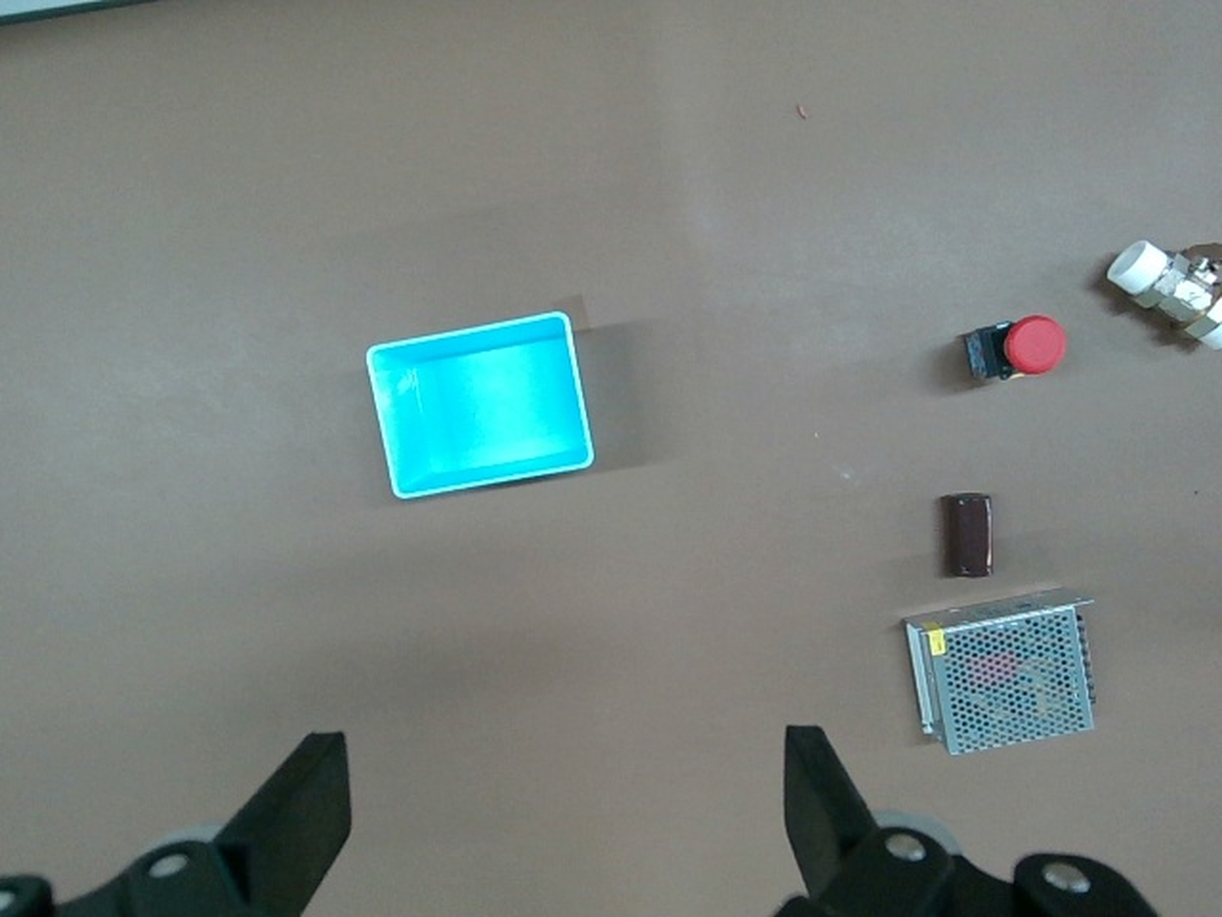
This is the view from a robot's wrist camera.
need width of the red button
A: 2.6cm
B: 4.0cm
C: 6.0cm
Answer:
B
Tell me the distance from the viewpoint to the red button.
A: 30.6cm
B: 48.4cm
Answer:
B
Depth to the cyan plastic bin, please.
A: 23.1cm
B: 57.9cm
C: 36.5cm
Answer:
B
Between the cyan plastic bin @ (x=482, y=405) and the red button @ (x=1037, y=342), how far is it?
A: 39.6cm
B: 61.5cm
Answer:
A
